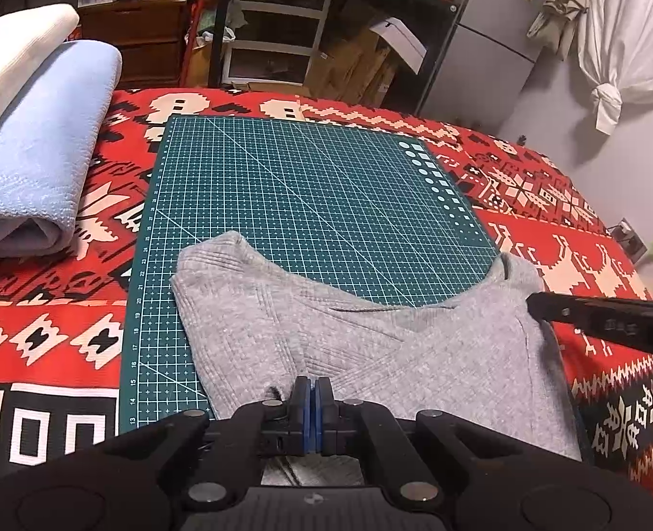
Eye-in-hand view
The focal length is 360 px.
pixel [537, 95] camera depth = 58.6 in.
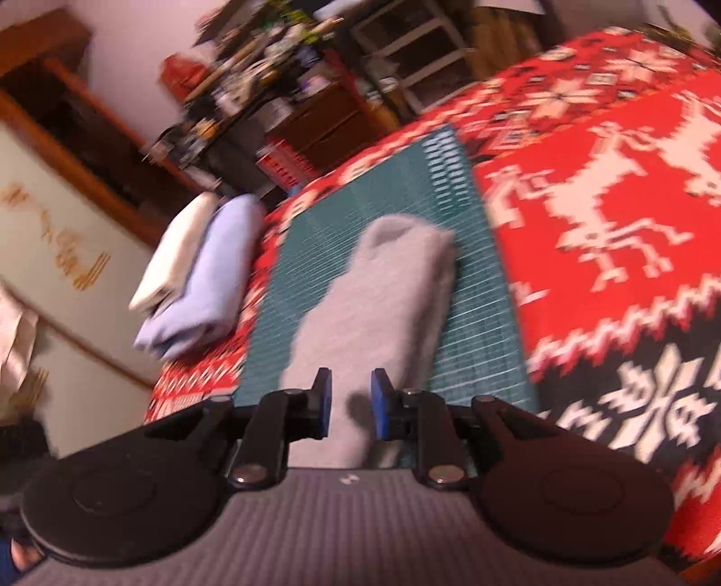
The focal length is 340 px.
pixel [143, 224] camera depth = 60.4 in.
